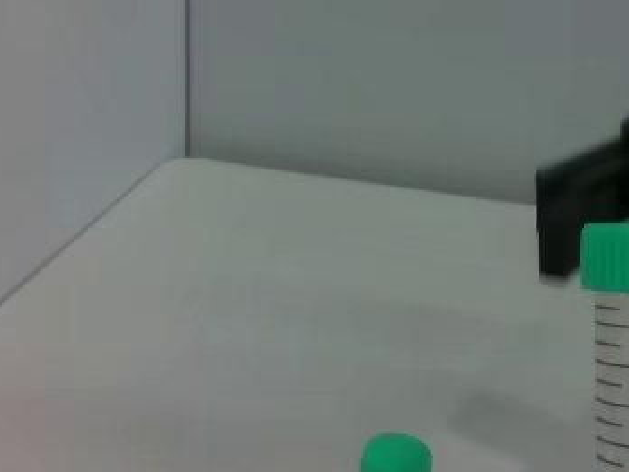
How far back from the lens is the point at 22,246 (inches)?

24.6 in

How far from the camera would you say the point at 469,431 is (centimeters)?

52.8 cm

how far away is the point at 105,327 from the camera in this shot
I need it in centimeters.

59.4 cm

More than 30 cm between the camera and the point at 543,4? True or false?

true

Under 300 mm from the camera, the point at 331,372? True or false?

false

